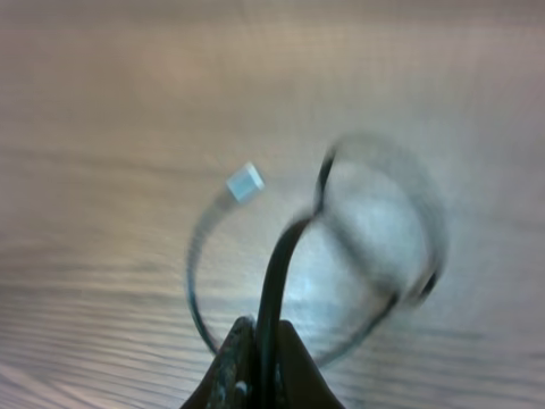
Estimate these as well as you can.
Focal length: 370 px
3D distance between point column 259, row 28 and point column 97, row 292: 29 cm
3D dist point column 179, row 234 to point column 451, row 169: 23 cm
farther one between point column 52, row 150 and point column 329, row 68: point column 52, row 150
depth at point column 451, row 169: 29 cm
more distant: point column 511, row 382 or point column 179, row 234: point column 179, row 234
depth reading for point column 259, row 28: 35 cm
